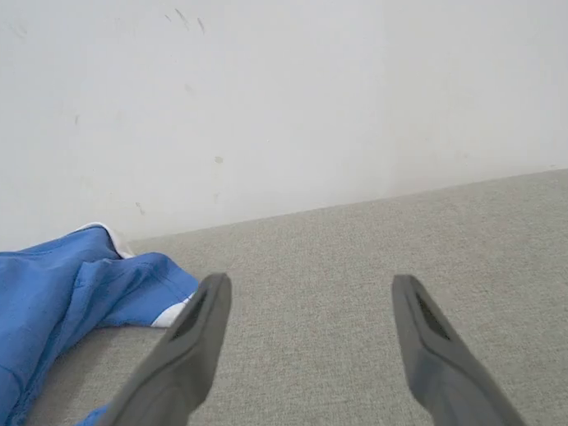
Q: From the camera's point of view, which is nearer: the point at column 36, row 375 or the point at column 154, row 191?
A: The point at column 36, row 375
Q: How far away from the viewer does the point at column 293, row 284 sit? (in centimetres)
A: 30.8 cm
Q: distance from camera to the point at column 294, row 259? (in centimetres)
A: 34.4 cm
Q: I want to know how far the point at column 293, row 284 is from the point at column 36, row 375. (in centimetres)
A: 17.2 cm
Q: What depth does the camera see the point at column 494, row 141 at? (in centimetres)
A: 50.9 cm
